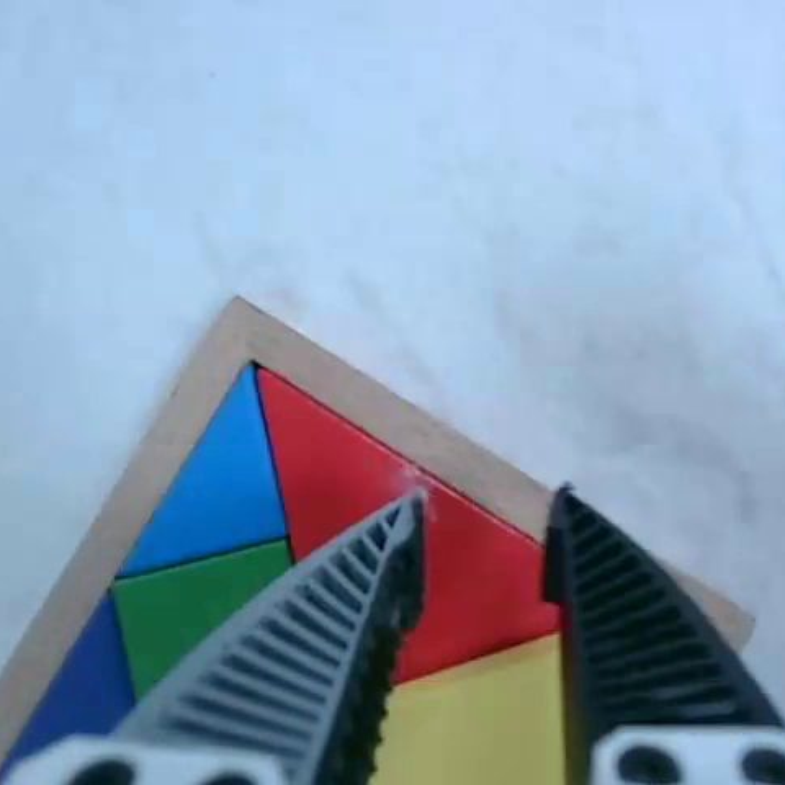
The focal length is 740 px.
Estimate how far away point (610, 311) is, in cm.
15.6
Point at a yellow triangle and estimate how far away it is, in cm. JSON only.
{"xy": [476, 723], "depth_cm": 14.9}
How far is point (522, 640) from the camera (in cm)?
14.8
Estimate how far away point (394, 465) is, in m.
0.146
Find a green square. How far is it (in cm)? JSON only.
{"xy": [170, 605], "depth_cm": 14.4}
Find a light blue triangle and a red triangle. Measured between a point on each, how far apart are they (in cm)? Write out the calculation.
Light blue triangle: pixel (223, 506), depth ≈ 14.6 cm
Red triangle: pixel (484, 609), depth ≈ 14.7 cm
Difference across the image ≈ 5.6 cm
Depth difference = 14.7 − 14.6 = 0.1 cm
Total distance = √(difference across the image² + depth difference²) = √(5.6² + 0.1²) = 5.6 cm
